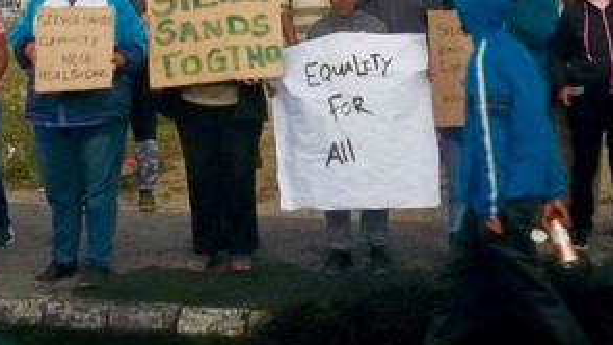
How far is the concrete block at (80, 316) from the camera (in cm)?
734.8
